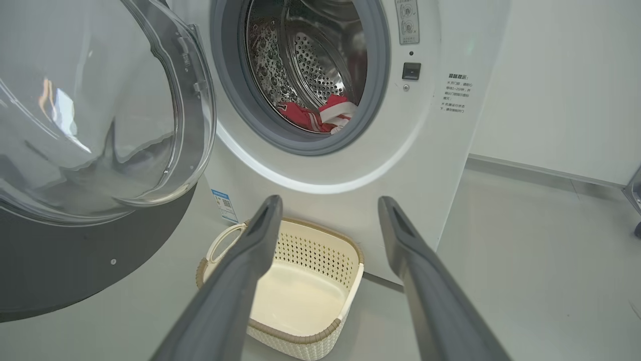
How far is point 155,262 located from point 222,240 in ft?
0.93

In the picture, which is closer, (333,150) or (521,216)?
(333,150)

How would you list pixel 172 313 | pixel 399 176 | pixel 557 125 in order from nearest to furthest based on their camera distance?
1. pixel 399 176
2. pixel 172 313
3. pixel 557 125

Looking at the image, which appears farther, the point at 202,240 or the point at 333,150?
the point at 202,240

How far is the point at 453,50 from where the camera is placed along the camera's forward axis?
26.3 cm

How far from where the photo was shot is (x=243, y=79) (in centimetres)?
47.1

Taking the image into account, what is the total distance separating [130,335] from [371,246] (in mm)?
508

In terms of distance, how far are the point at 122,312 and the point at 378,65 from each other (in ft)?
2.25

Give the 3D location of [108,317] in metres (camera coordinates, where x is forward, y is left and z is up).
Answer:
(0.503, 0.445, -0.293)

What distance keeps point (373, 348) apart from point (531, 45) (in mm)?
836

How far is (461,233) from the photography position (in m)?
0.67

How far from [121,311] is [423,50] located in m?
0.74

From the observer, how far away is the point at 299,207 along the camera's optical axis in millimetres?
521

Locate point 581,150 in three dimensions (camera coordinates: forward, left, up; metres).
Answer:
(0.708, -0.793, 0.088)

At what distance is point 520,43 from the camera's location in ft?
2.10

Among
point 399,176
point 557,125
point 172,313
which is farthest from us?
point 557,125

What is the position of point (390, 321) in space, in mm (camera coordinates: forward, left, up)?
(480, -141, -279)

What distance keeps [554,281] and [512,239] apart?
0.13 meters

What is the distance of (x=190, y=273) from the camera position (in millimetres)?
590

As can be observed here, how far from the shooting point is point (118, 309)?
51.8cm

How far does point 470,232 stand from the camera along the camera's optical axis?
668mm

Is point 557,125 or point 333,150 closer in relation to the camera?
point 333,150

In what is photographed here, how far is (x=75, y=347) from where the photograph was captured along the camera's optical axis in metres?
0.45
